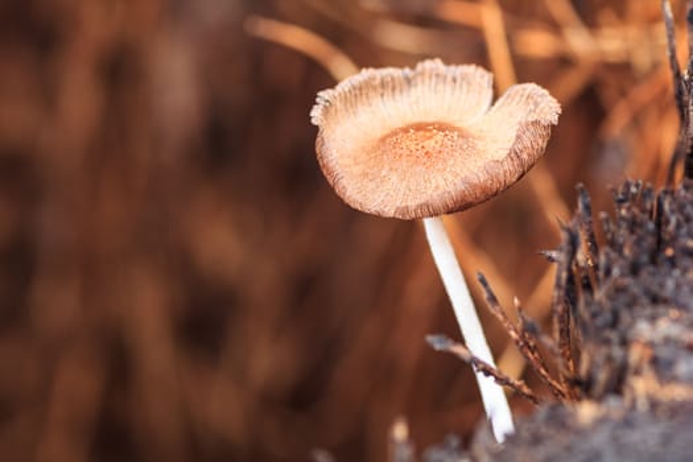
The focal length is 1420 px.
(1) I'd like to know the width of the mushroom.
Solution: 3.1 cm
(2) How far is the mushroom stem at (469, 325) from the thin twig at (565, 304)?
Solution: 1.5 cm
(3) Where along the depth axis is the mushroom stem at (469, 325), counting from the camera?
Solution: 18.9 cm
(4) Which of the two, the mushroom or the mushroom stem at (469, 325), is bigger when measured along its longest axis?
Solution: the mushroom
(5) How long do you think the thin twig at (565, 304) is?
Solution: 2.0 cm
